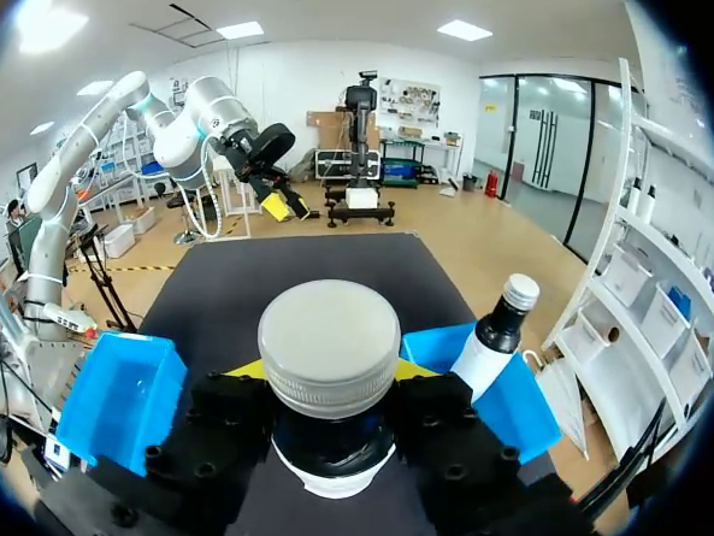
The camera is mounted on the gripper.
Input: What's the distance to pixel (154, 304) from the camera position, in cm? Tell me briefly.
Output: In this image, the depth of pixel (154, 304) is roughly 42.8 centimetres.
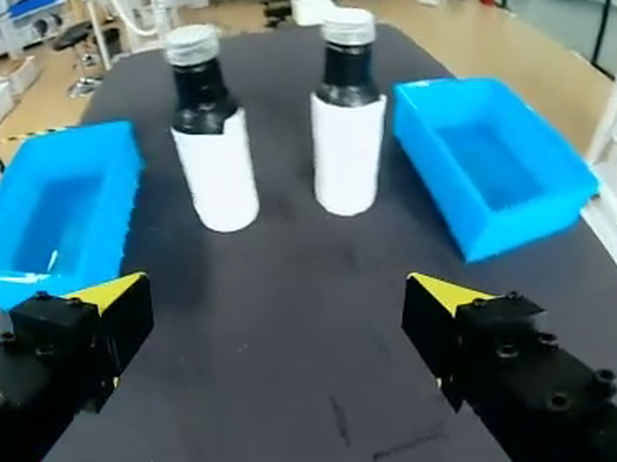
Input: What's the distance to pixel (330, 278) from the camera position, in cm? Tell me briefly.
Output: In this image, the depth of pixel (330, 278) is roughly 32.2 centimetres.
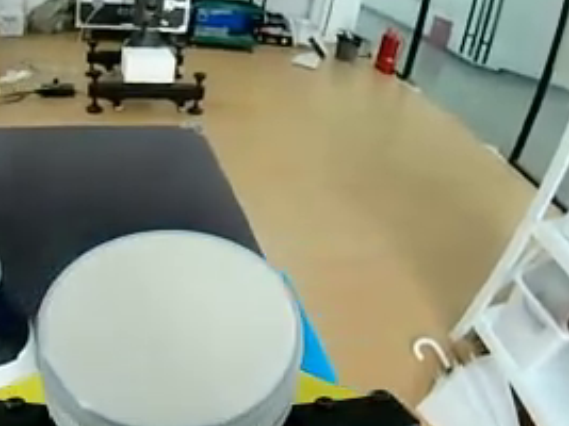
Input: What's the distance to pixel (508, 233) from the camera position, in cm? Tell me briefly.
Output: In this image, the depth of pixel (508, 233) is roughly 239.4 centimetres.
